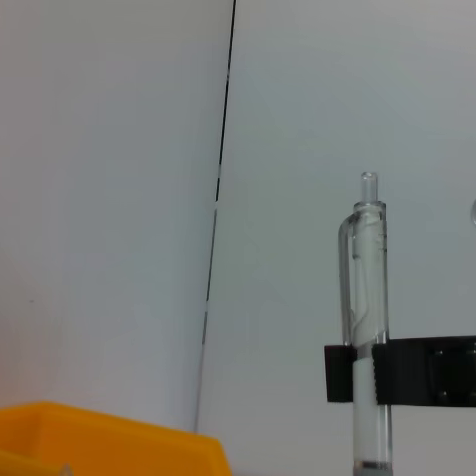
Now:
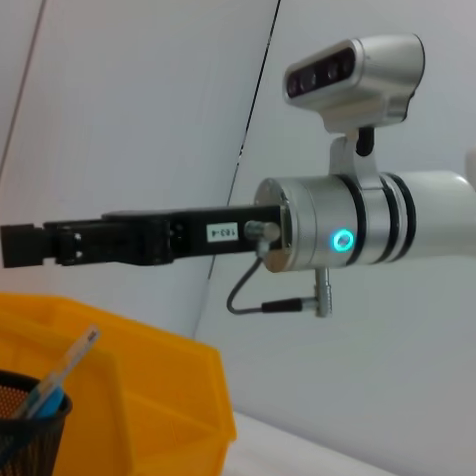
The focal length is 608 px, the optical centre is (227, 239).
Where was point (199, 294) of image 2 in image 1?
[197, 361]
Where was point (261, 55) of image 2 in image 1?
[223, 108]
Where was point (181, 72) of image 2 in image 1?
[142, 142]
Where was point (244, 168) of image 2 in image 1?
[223, 224]
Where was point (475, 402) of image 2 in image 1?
out of view
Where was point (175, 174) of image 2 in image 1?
[152, 245]
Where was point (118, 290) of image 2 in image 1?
[109, 378]
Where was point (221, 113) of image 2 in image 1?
[190, 174]
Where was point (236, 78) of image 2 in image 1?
[200, 136]
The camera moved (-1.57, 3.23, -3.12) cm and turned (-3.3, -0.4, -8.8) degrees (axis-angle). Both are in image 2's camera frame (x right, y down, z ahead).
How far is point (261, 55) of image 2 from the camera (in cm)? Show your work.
In image 1: (223, 108)
Lens distortion: small
Without the rotation = (223, 108) rotated by (3.3, 0.4, 8.8) degrees = (250, 72)
Disparity in y = 72 - 55 = 17 px
Pixels from centre = 72 - 239 = -167 px
Depth = (focal length × move down - pixels from centre × move ahead) / disparity = (608 × 3.23 - (-167) × (-3.12)) / 17 = (1963.84 - 521.04) / 17 = 1442.8 / 17 = 84.9 cm
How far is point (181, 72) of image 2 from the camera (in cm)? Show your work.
In image 1: (142, 142)
Lens distortion: small
Without the rotation = (142, 142) rotated by (3.3, 0.4, 8.8) degrees = (164, 94)
Disparity in y = 94 - 72 = 22 px
Pixels from centre = 94 - 239 = -145 px
Depth = (focal length × move down - pixels from centre × move ahead) / disparity = (608 × 3.23 - (-145) × (-3.12)) / 22 = (1963.84 - 452.4) / 22 = 1511.44 / 22 = 68.7 cm
